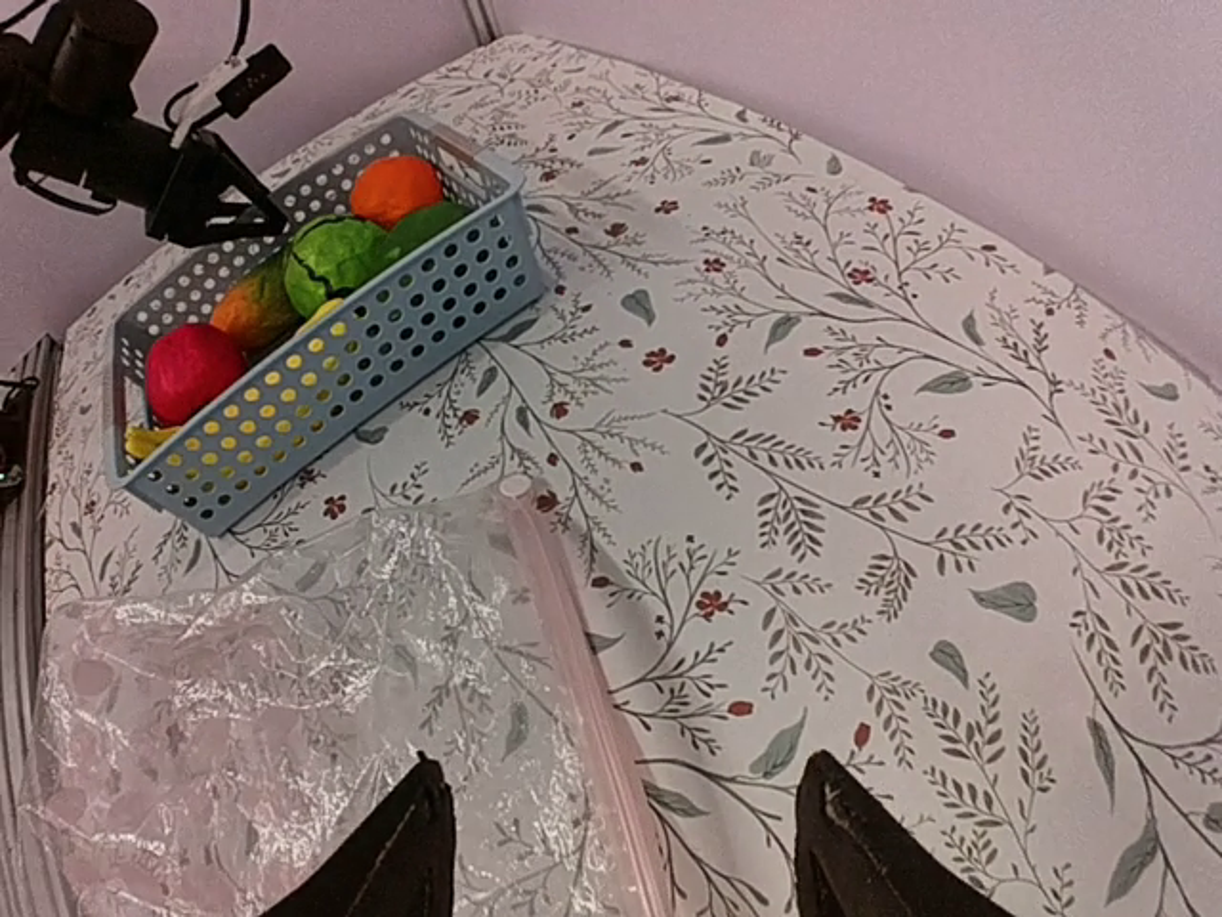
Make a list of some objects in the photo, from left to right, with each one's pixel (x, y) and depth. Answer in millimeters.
1. yellow banana: [140, 442]; 315 mm
2. clear plastic bag: [203, 753]; 276 mm
3. orange fruit: [388, 190]; 410 mm
4. green avocado: [419, 228]; 357 mm
5. gray plastic basket: [449, 293]; 352 mm

